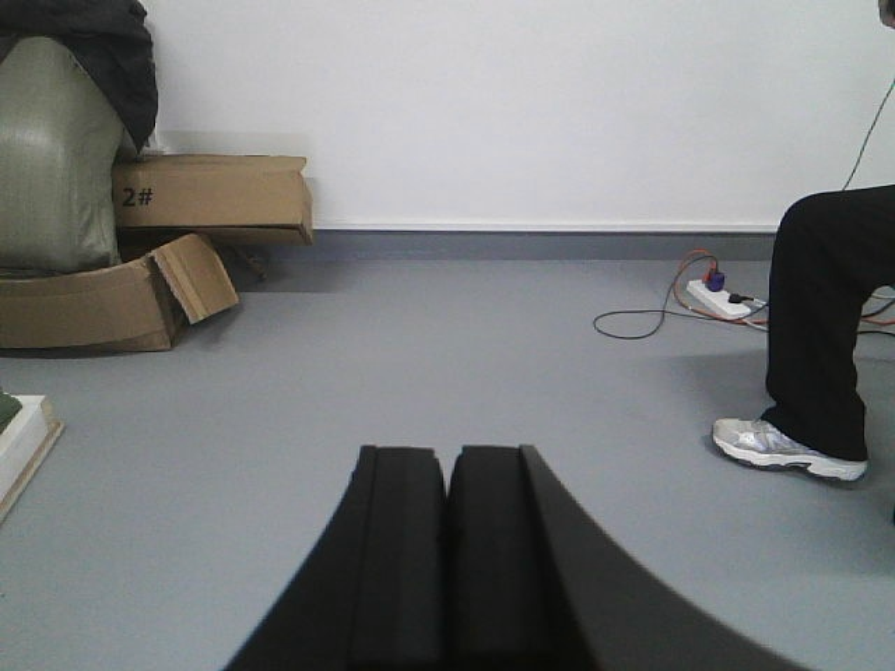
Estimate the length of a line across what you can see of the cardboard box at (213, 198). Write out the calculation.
Real size ≈ 26.3 cm
Opposite edges: (213, 155), (213, 241)
Size in pixels = 241 - 155 = 86 px
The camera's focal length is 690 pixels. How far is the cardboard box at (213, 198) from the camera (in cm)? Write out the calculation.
Depth = focal length * real size / size in pixels = 690 * 26.3 / 86 = 211.0 cm
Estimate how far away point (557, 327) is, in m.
1.99
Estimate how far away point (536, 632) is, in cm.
8.6
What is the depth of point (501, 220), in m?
2.29
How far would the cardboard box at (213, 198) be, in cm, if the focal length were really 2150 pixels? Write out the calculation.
Depth = focal length * real size / size in pixels = 2150 * 26.3 / 86 = 657.5 cm
